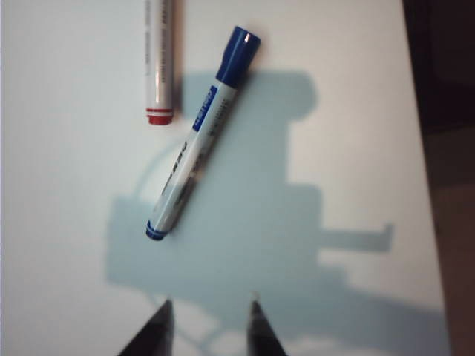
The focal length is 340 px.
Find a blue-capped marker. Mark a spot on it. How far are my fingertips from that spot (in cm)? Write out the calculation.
Where the fingertips would meet: pixel (210, 314), depth ~ 9.5 cm
Blue-capped marker: pixel (200, 135), depth ~ 20.4 cm
Ahead = object depth - fingertip depth = 20.4 - 9.5 = 10.9 cm
Right of the fingertips ~ -1.7 cm
Down from the fingertips ~ -6.4 cm
Distance = sqrt(ahead**2 + right**2 + down**2) = sqrt(10.9**2 + (-1.7)**2 + (-6.4)**2) = 12.8 cm
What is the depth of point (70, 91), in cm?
22.8
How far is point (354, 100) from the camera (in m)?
0.199
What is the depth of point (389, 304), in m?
0.227
